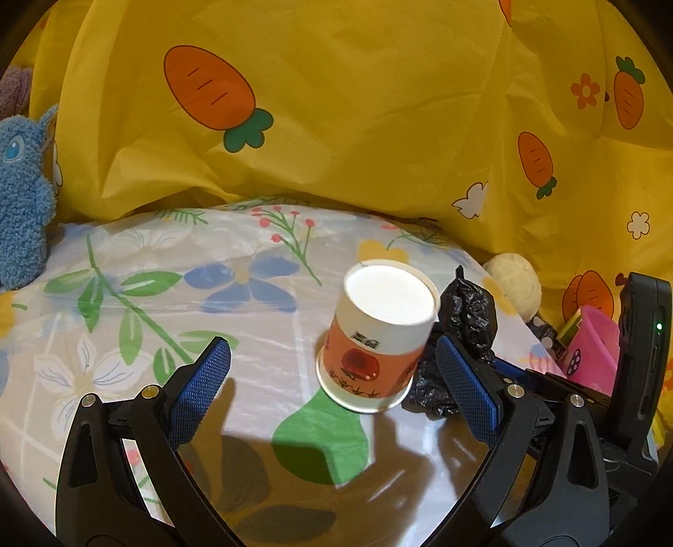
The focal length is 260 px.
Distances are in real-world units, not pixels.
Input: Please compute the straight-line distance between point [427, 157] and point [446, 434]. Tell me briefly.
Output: Point [427, 157] and point [446, 434] sit about 0.272 m from each other.
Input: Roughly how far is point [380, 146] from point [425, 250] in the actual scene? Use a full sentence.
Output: In the real scene, point [380, 146] and point [425, 250] are separated by 0.145 m, point to point.
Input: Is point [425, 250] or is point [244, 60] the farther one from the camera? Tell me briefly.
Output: For point [425, 250] versus point [244, 60], the deeper object is point [425, 250].
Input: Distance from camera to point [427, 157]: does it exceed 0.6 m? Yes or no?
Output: No
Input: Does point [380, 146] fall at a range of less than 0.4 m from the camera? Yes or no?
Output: Yes
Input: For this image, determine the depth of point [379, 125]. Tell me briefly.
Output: The camera sees point [379, 125] at a depth of 0.237 m.
